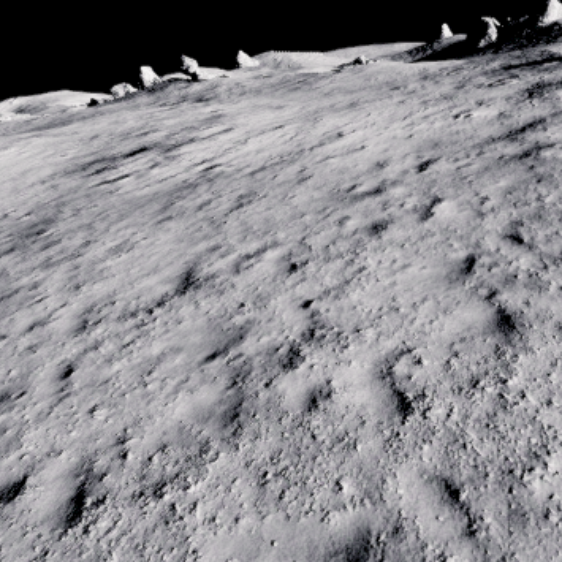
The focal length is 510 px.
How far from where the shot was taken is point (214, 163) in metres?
17.6

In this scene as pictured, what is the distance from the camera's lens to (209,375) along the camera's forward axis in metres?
7.40

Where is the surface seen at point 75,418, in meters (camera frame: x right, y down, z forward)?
(-2.95, 1.97, 6.90)

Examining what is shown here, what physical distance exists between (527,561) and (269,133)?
18181 millimetres

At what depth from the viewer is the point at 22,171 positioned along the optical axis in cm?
1916

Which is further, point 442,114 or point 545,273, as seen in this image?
point 442,114

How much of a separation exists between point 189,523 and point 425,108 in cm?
1873

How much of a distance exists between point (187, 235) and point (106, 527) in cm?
788

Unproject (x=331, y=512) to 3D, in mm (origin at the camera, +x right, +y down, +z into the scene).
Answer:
(504, 2403, 5227)

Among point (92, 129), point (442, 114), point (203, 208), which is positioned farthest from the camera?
point (92, 129)

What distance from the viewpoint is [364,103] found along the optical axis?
78.7ft

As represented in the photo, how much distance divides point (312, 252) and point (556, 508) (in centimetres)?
639

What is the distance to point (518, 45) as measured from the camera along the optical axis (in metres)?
55.4

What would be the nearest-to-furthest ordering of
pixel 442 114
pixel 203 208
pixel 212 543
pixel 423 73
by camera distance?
pixel 212 543 → pixel 203 208 → pixel 442 114 → pixel 423 73

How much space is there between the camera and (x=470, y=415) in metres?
6.18

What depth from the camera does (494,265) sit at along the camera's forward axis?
9.09 m

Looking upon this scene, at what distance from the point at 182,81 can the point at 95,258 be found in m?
42.5

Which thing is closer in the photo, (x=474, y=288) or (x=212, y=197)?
(x=474, y=288)

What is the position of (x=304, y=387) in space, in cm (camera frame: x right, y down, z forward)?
(30, 146, 695)

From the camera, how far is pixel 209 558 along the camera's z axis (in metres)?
4.90

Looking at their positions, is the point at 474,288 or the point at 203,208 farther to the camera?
the point at 203,208

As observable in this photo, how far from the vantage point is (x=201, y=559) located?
193 inches

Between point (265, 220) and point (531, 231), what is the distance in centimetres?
558
